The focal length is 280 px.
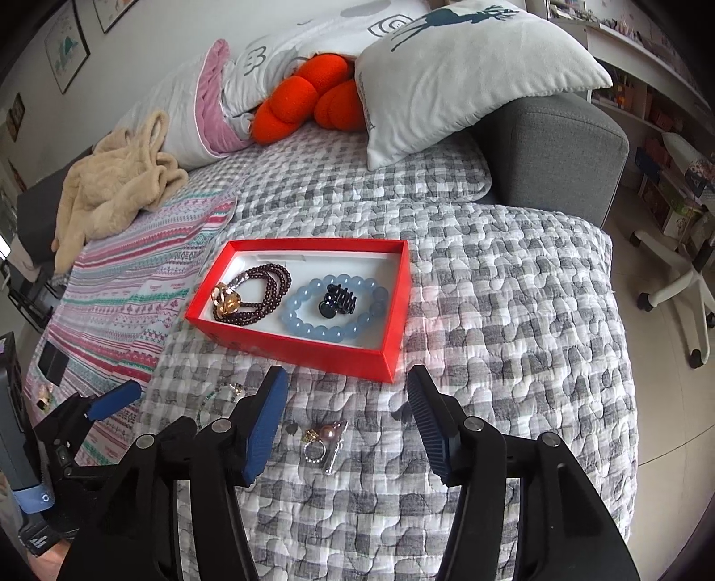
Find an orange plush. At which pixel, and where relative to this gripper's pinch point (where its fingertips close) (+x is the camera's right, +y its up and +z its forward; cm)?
(309, 98), offset (-10.0, 52.8, 39.9)

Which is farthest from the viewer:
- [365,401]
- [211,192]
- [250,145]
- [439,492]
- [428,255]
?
[250,145]

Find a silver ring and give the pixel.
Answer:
(323, 440)

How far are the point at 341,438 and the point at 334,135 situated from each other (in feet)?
2.034

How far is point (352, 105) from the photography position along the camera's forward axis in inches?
17.93

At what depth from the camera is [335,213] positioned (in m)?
0.339

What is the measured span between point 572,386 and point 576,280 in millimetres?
110

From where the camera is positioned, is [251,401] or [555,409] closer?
[251,401]

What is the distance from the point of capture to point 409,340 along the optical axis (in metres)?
0.217

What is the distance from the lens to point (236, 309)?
0.725 feet

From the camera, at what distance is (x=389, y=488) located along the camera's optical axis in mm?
153

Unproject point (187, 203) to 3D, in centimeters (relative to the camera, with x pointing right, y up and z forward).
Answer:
(-40.6, 24.7, 57.2)

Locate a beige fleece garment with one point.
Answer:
[112,188]

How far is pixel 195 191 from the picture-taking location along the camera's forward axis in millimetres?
611

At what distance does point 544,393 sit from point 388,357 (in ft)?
0.422

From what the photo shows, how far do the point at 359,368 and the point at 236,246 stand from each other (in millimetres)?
177

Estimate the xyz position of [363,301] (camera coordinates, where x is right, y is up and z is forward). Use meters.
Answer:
(0.010, 0.001, 0.201)

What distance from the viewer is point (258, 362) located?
0.239m

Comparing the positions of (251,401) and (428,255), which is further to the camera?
(428,255)

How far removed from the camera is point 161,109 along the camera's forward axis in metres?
0.567
